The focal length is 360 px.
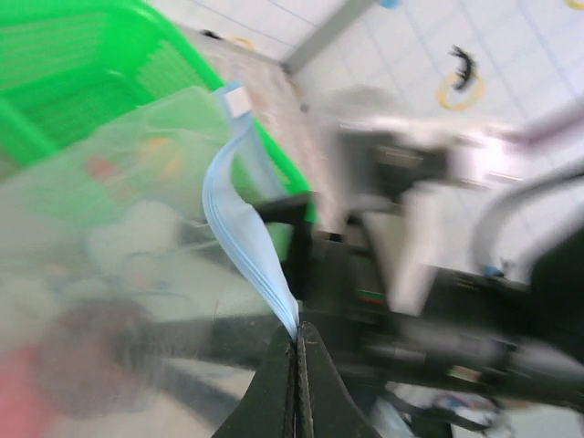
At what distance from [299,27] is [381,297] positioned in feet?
2.670

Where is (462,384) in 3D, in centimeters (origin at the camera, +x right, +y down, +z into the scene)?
(6.9, 6.6, 14.3)

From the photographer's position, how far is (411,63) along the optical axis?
744 millimetres

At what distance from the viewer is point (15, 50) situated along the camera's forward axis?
328 mm

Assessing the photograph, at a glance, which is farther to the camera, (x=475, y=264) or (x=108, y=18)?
(x=475, y=264)

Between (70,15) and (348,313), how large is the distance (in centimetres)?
41.0

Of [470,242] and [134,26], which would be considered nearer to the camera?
[134,26]

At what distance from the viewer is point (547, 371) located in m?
0.141

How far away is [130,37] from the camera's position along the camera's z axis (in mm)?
440

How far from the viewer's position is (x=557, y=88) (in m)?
0.609

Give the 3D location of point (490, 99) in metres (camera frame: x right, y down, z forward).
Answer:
(0.376, -0.228, 0.668)

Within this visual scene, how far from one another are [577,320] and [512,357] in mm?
28

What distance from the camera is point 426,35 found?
0.721 metres

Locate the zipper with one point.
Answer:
[239, 219]

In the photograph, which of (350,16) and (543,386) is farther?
(350,16)

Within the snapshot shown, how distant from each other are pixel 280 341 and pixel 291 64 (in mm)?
910

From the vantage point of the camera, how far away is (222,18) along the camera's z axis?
692mm

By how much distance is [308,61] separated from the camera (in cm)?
87.9
